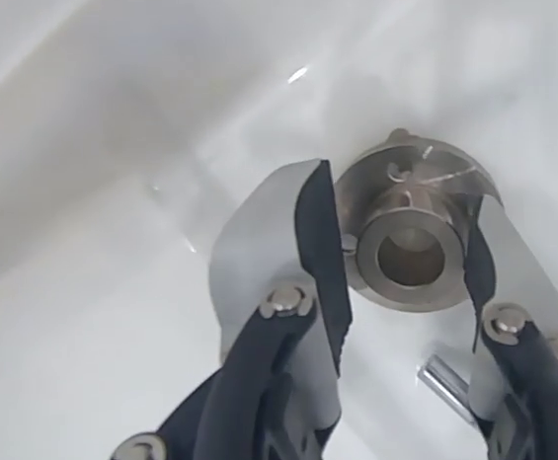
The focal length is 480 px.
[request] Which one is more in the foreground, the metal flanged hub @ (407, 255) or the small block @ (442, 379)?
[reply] The metal flanged hub
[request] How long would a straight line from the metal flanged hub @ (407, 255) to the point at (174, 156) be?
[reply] About 7.6 cm
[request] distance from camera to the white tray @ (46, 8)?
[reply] About 14.3 cm
